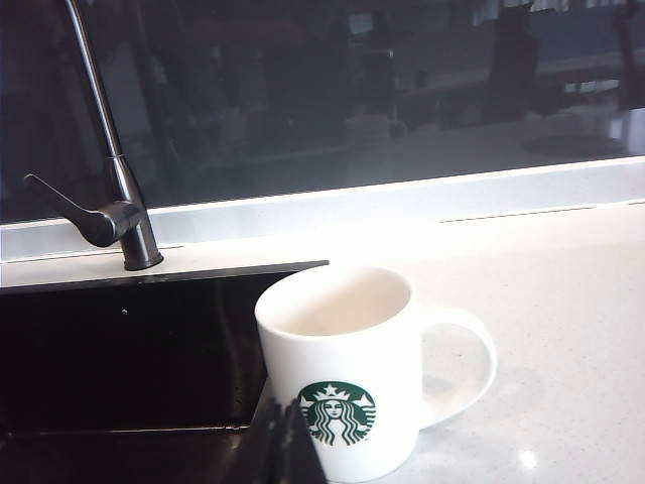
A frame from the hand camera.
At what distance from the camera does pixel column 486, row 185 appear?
58.9 cm.
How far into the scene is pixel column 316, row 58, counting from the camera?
58.0 cm.
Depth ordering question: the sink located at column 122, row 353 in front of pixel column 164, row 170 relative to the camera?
Yep.
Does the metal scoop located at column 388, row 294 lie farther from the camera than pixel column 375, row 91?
I can't tell, because I don't see any metal scoop.
